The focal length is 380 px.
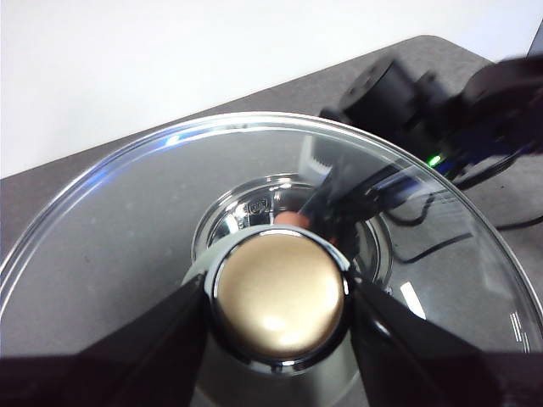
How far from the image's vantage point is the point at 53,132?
2.421 feet

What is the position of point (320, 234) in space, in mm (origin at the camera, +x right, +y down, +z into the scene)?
(27, 19, 245)

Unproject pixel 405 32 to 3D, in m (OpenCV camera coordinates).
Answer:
(0.348, -0.466, 1.052)

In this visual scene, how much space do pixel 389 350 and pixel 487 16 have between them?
1278 mm

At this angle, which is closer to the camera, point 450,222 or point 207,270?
point 207,270

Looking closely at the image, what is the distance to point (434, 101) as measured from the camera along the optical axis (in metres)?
0.33

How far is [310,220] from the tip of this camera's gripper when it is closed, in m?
0.10

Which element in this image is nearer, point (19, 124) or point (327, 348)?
point (327, 348)

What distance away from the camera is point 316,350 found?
10.2 centimetres

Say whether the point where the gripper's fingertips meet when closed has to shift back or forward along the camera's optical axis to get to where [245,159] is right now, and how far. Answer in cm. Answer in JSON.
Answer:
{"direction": "forward", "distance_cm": 7.3}

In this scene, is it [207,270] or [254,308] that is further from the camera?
[207,270]

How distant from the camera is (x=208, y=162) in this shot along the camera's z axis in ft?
0.66

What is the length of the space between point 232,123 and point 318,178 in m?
0.06

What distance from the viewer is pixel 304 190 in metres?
0.22

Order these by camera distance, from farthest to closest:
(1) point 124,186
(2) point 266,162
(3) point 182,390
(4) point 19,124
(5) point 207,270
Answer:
(4) point 19,124 → (2) point 266,162 → (1) point 124,186 → (5) point 207,270 → (3) point 182,390

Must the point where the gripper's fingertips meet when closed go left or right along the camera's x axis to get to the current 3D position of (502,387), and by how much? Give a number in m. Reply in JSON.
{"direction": "right", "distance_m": 0.030}

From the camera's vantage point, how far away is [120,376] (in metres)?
0.07

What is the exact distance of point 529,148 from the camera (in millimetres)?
313

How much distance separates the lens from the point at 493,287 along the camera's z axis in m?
0.18

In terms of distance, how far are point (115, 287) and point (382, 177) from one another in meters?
0.15

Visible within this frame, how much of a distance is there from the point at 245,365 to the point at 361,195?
141 millimetres

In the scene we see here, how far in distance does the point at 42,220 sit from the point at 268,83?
0.82 meters

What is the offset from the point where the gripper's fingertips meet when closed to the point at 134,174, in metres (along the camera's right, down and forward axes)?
(-0.069, -0.041, 0.053)

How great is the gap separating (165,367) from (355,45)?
1029 mm

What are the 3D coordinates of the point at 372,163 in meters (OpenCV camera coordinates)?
(0.053, -0.023, 0.214)

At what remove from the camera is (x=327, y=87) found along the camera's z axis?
956mm

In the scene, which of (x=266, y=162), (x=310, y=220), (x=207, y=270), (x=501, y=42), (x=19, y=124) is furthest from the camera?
(x=501, y=42)
